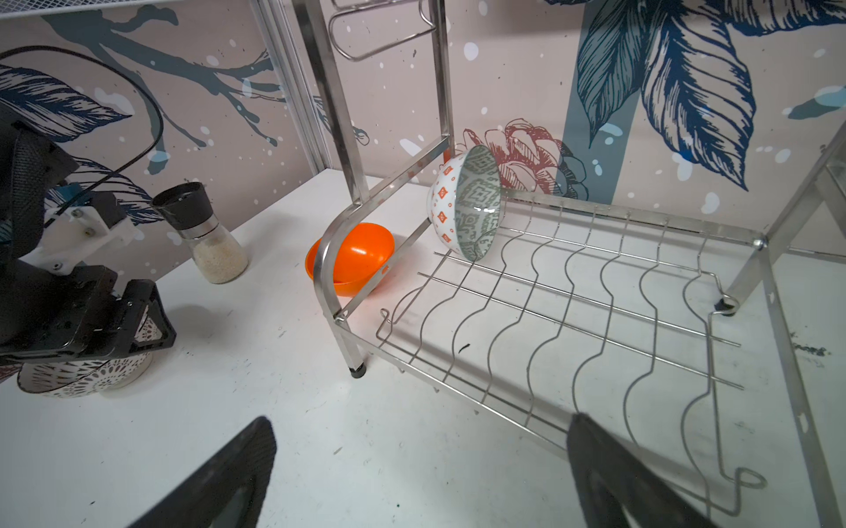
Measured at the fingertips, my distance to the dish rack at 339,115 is 19.9 centimetres.
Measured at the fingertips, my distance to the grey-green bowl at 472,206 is 31.5 centimetres.
